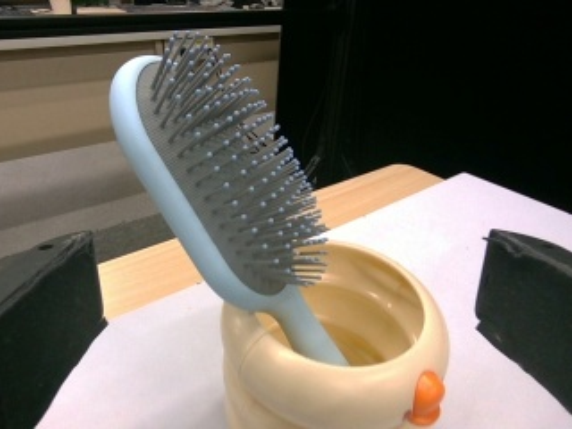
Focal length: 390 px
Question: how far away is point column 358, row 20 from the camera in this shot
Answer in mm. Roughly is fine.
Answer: 1234

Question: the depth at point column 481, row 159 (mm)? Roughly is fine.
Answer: 1111

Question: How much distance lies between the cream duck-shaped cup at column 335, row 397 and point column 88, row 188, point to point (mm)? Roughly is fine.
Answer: 1955

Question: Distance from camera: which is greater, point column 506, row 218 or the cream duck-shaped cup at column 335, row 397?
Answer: point column 506, row 218

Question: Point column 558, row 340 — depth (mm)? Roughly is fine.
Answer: 74

